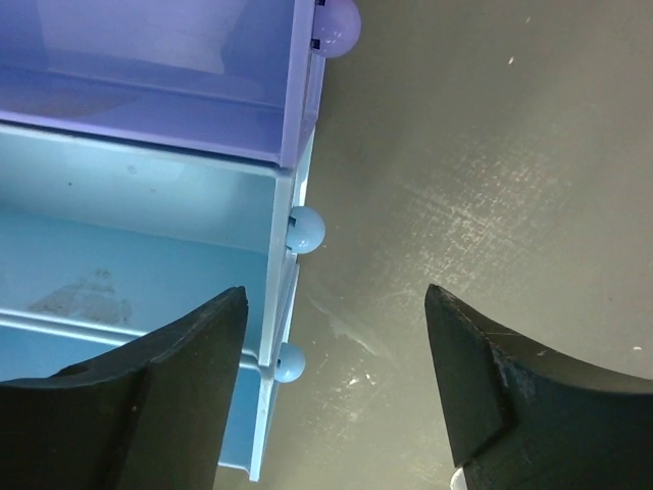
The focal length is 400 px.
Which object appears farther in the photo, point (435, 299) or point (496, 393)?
point (435, 299)

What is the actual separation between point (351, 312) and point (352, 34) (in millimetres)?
148

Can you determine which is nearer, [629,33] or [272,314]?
[272,314]

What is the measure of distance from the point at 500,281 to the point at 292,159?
0.150 metres

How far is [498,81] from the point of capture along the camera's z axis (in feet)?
0.544

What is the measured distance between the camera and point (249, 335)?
15.3cm

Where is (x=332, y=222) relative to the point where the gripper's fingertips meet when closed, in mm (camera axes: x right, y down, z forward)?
(-1, -31, 53)

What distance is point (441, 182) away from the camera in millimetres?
189

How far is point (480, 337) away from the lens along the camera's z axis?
9.4 centimetres

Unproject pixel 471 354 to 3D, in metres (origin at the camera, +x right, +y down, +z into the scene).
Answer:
(0.034, 0.026, 0.096)

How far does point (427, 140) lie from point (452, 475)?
0.252 metres

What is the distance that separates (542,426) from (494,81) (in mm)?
146

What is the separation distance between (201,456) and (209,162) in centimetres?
8.0

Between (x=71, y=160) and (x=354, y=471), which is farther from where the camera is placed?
(x=354, y=471)

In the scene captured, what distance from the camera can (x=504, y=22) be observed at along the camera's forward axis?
156 millimetres

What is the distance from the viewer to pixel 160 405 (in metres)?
0.078

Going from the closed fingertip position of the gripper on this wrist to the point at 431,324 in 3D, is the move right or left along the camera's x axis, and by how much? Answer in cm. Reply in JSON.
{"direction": "right", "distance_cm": 3.4}

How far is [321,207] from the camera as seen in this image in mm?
199

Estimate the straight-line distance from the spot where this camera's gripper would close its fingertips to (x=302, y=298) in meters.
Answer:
0.080

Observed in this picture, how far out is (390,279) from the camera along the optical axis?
8.51 inches

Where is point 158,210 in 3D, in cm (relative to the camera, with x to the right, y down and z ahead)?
(-8.7, -1.8, 20.0)

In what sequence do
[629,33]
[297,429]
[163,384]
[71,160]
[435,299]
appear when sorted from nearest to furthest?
[163,384] < [435,299] < [629,33] < [71,160] < [297,429]

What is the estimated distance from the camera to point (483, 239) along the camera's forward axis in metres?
0.201

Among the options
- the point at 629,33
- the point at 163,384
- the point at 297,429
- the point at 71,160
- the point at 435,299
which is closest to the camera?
the point at 163,384

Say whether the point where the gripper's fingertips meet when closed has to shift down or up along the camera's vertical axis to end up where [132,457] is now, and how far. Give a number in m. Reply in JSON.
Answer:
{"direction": "down", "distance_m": 0.018}

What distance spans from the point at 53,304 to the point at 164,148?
87mm

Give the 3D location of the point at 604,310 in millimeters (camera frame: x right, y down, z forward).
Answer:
(150, 36, 217)
